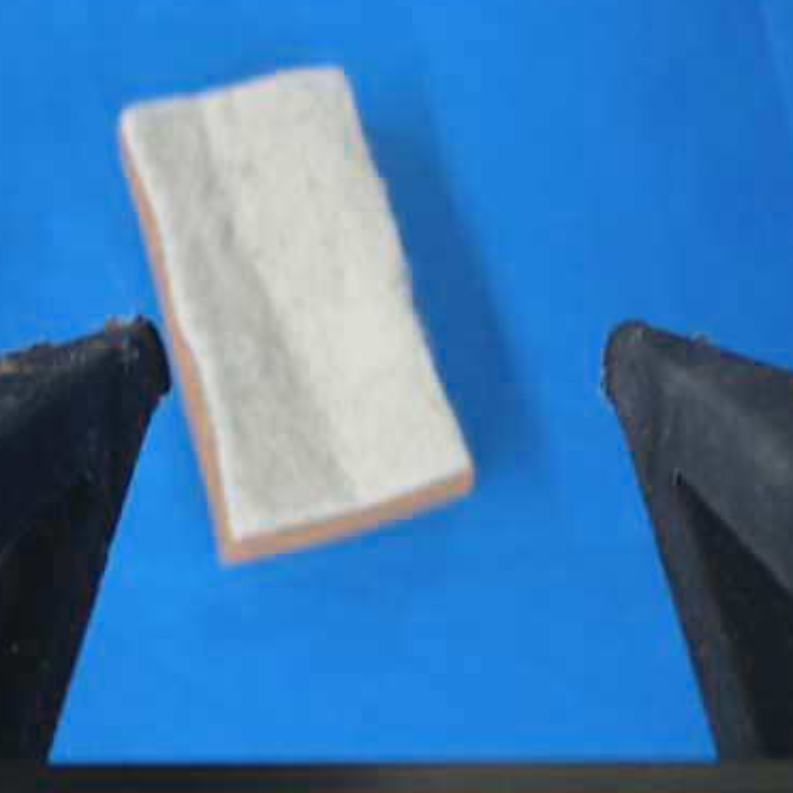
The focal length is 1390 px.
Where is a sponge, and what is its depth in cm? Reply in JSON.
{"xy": [323, 428], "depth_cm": 31.1}
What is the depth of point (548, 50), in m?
0.380
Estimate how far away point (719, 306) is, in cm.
36.1
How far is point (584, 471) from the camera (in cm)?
34.1
